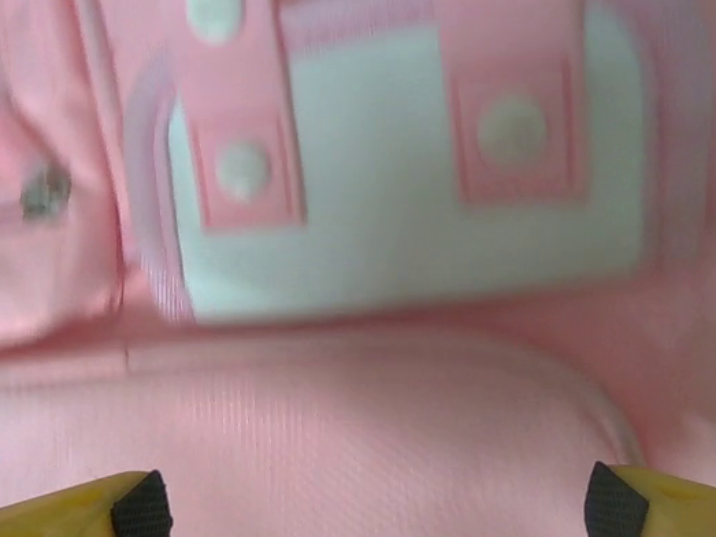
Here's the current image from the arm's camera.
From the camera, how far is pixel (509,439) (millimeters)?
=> 122 millimeters.
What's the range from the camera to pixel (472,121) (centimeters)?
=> 10.7 centimeters.
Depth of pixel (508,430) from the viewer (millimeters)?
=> 122 millimeters.
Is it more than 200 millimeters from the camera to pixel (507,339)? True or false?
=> False.
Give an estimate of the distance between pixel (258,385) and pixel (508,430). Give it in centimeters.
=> 6.2 centimeters.
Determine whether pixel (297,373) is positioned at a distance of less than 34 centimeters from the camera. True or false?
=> True.
